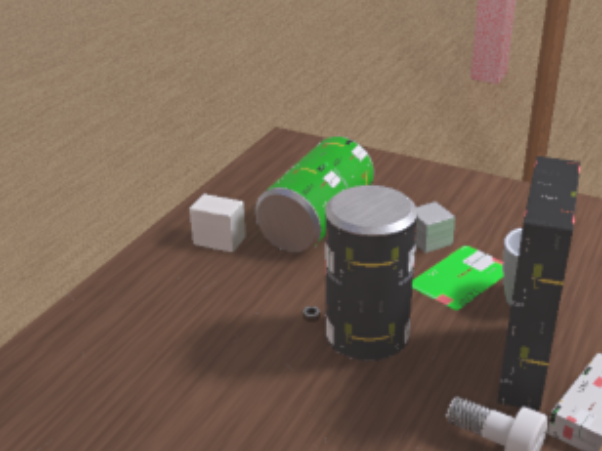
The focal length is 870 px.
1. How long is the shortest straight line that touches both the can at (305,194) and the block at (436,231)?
approximately 0.054 metres
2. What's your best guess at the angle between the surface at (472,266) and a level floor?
approximately 0 deg
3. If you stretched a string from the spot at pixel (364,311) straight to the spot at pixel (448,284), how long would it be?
approximately 0.139 metres
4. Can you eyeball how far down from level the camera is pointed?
approximately 32 deg
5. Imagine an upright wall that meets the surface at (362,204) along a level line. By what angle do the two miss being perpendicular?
approximately 0 deg
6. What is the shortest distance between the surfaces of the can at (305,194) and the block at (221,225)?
approximately 0.014 metres
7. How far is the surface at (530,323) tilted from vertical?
approximately 0 deg
